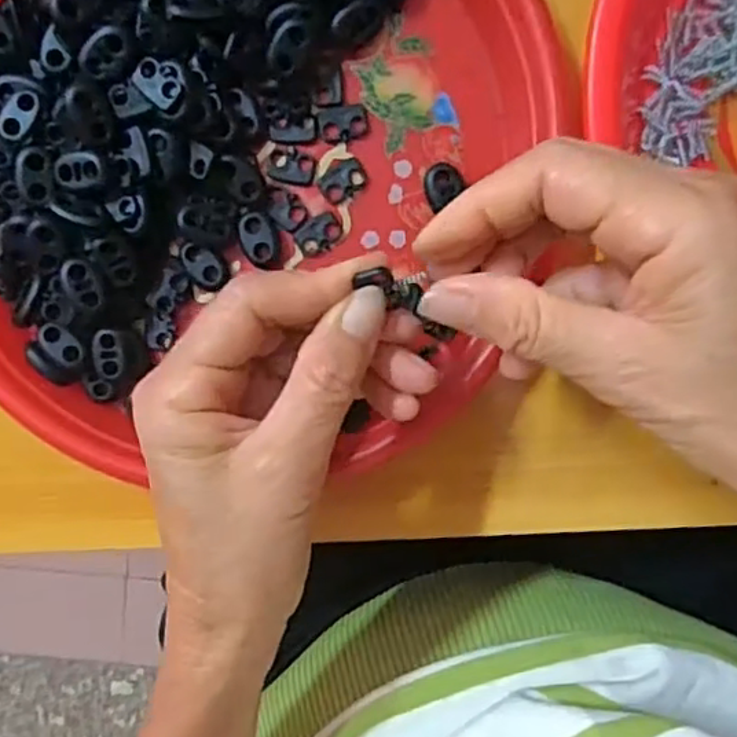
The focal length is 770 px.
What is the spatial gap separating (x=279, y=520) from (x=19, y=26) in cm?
20.9

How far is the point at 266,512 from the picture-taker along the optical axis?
222 millimetres

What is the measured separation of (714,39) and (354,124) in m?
0.136

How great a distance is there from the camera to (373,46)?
0.992 ft

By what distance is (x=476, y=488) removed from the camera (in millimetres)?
315

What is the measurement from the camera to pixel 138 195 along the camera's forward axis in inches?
11.25

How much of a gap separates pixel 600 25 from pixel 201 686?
26.3 centimetres

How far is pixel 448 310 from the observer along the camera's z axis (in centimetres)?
22.7

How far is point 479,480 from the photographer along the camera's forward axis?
1.034 ft

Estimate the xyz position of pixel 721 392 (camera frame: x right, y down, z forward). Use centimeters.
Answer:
(8.9, 0.7, 20.0)

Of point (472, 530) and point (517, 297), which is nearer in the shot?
point (517, 297)

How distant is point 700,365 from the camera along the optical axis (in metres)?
0.201

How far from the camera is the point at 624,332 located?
0.209 metres

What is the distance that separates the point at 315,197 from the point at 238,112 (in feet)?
0.137

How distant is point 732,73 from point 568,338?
155 millimetres

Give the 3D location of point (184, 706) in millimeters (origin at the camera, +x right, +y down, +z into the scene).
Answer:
(-60, 110, 241)

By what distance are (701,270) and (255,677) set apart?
0.185 meters

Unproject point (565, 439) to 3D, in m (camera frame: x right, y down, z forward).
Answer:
(0.079, 0.030, 0.314)

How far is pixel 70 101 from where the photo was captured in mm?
275

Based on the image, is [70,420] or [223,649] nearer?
[223,649]
